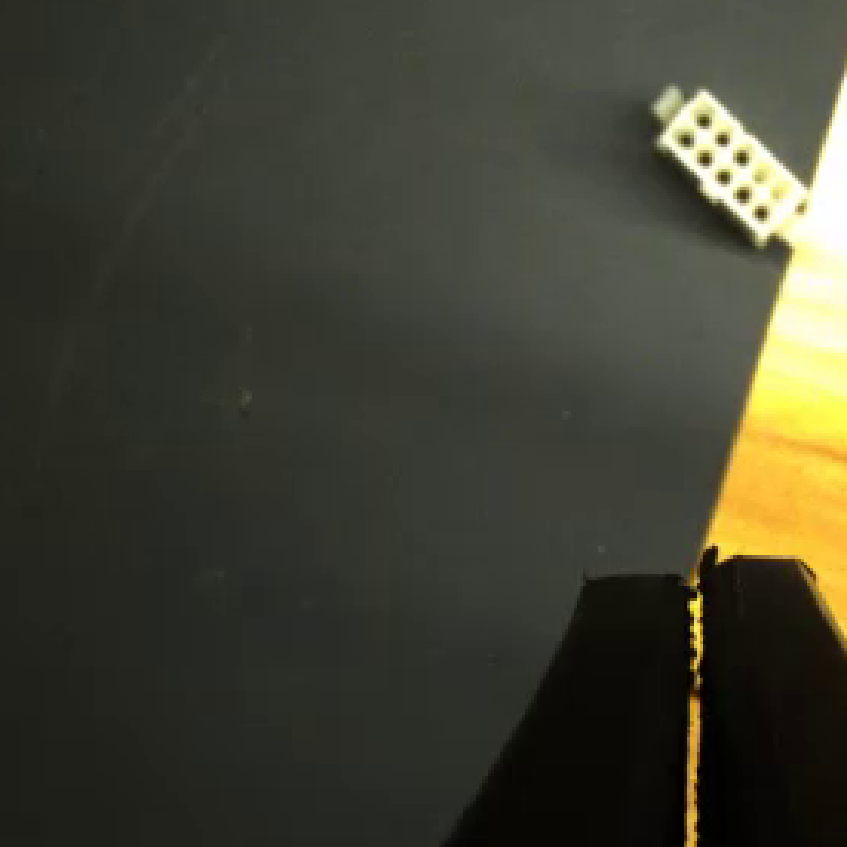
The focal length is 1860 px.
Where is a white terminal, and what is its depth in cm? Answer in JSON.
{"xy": [734, 173], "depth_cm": 26.1}
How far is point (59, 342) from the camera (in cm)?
26.4
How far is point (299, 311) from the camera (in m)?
0.264
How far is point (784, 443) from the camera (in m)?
0.280
